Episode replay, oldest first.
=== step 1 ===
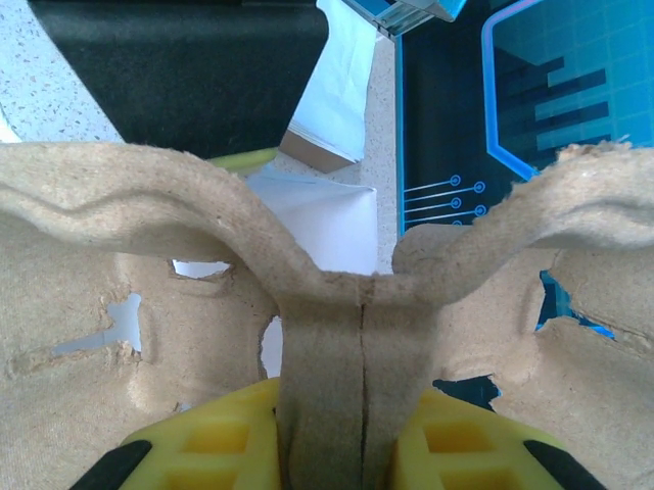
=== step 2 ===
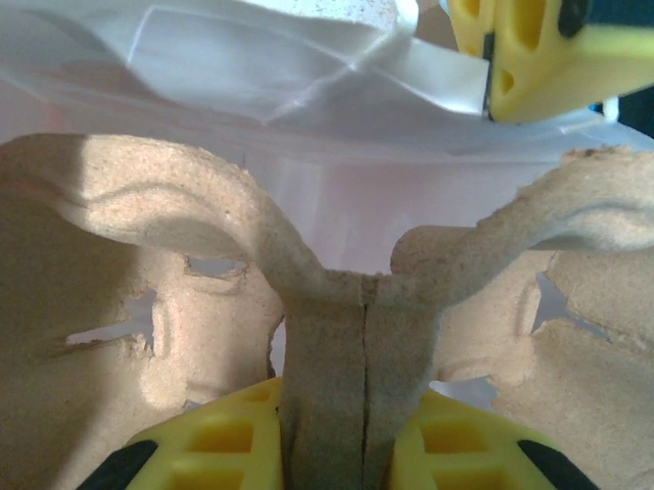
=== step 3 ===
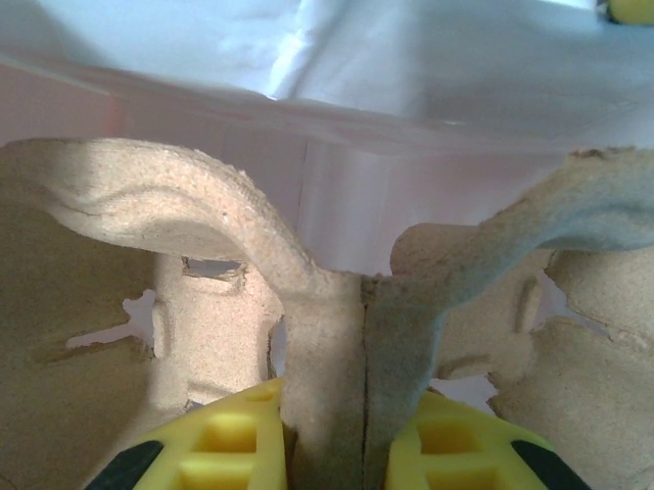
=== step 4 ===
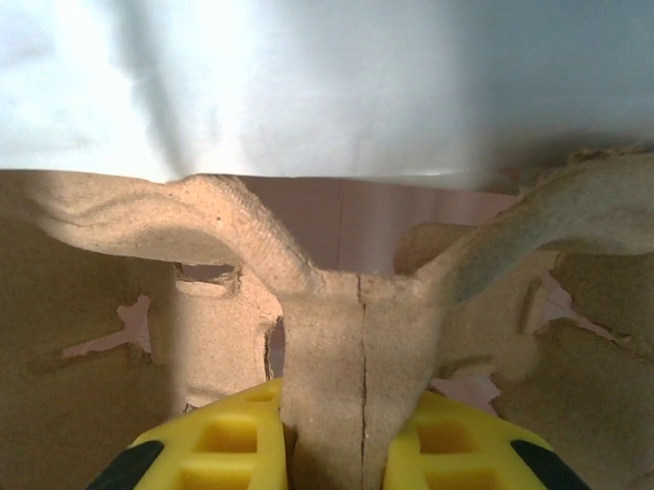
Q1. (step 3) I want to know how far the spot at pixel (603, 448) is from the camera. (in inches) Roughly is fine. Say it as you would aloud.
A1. Five inches

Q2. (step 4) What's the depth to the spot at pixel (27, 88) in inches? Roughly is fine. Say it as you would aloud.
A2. Two inches

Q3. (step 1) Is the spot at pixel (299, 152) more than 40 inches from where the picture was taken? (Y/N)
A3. N

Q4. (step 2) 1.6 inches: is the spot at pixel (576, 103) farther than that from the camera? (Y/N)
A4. Y

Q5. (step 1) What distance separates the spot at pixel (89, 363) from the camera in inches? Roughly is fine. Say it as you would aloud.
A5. Four inches

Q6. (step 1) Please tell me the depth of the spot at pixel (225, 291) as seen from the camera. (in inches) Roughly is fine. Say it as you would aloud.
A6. Four inches

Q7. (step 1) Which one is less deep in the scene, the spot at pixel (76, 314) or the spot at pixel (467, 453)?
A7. The spot at pixel (467, 453)

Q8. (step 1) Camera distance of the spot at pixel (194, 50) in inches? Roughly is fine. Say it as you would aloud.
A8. Three inches

